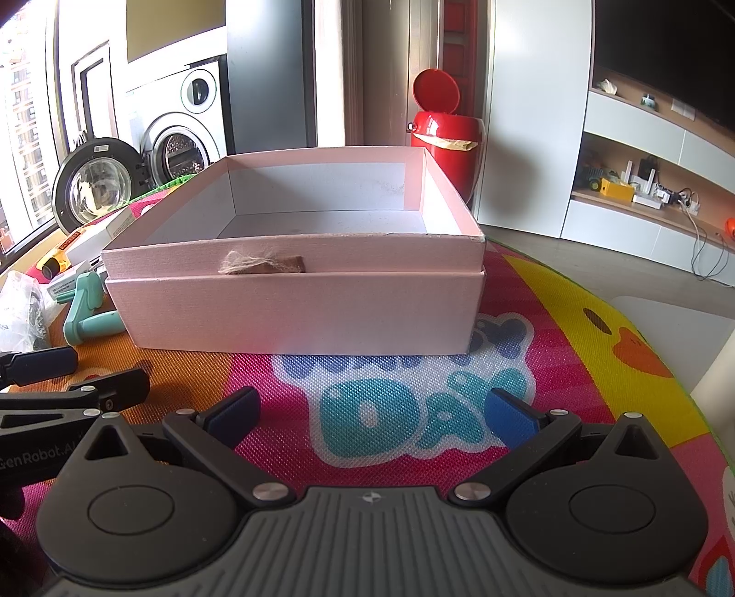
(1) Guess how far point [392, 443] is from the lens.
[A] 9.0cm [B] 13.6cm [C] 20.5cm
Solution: [B]
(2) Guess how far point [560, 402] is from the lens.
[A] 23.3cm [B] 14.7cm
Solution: [B]
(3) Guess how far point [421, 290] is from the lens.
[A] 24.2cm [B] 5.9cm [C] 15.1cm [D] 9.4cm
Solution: [C]
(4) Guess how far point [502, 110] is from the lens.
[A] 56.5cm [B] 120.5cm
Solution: [B]
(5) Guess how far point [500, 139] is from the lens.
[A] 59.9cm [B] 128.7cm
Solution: [B]
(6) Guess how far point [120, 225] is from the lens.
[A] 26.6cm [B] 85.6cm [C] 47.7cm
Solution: [A]
